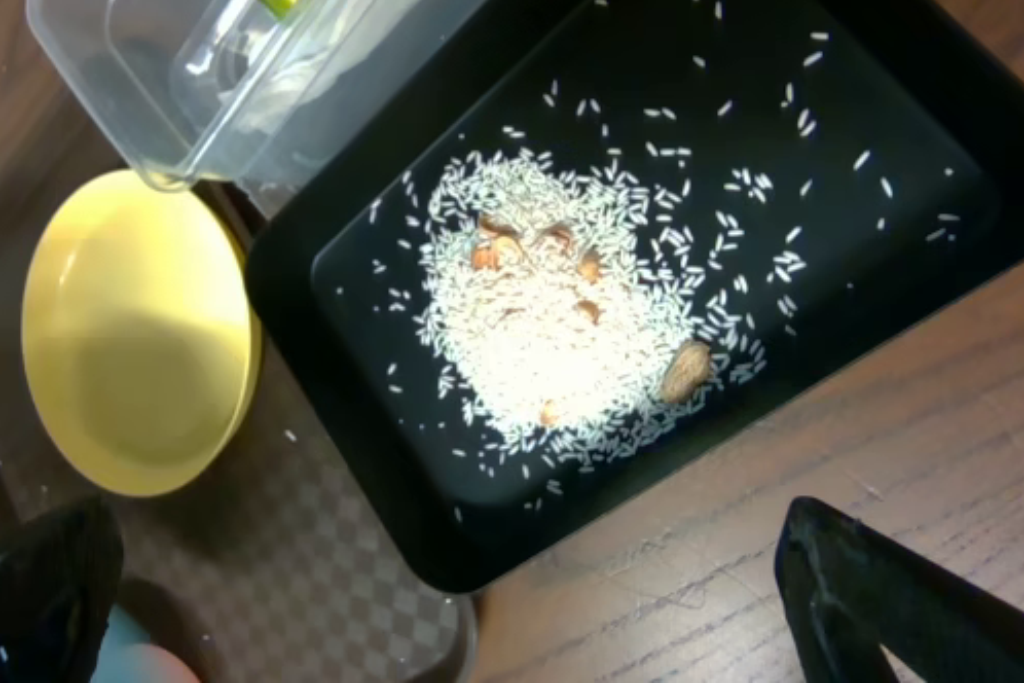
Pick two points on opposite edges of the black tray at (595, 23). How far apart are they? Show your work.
Physical span ≈ 27.7 cm
Edges: (307, 392), (938, 9)
Apparent span = √((938 − 307)² + (392 − 9)²) = 738 px
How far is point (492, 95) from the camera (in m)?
0.305
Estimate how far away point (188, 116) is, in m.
0.311
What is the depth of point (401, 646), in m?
0.332
